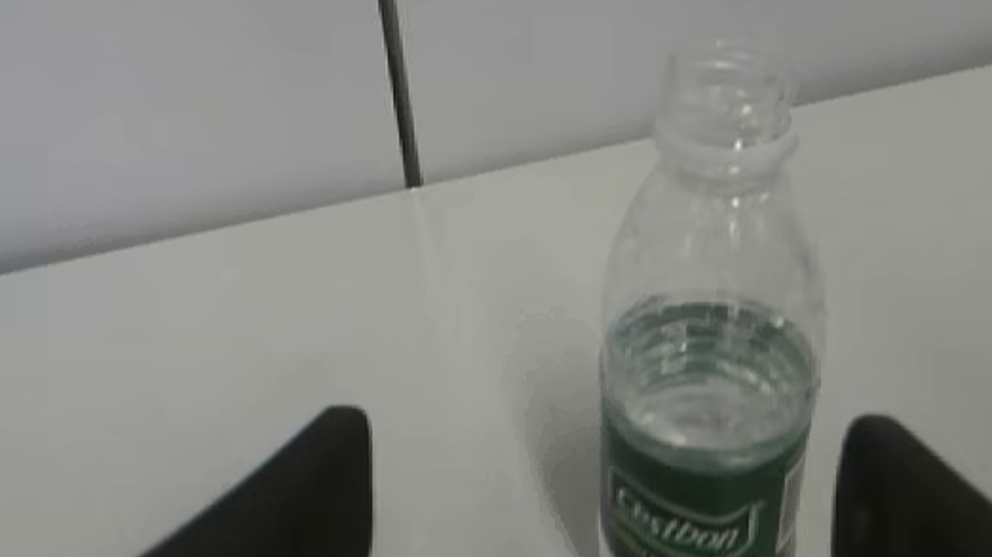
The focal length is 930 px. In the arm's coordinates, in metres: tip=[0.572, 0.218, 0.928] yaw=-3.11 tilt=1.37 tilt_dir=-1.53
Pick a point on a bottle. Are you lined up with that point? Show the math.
Bottle: pixel (713, 409)
Going straight down, the gripper lands: below the image
Offset right in the image ~ 0.022 m
Offset up in the image ~ 0.080 m
Image right, in the arm's axes = (cos(yaw), sin(yaw)) = (cos(-3.11), sin(-3.11)) = (-1.000, -0.032)
Image up, in the arm's axes = (-sin(yaw), cos(yaw)) = (0.032, -1.000)
Move = offset right * image right + offset up * image up = 0.022 * (-1.000, -0.032) + 0.080 * (0.032, -1.000) = (-0.019, -0.081) m
Target = tip + move = (0.572, 0.218) + (-0.019, -0.081) = (0.553, 0.137) m
Distance to move = sqrt((-0.019)**2 + (-0.081)**2) = 0.083 m
Lined up (within 0.02 m)? 0.083 >= 0.02, so no
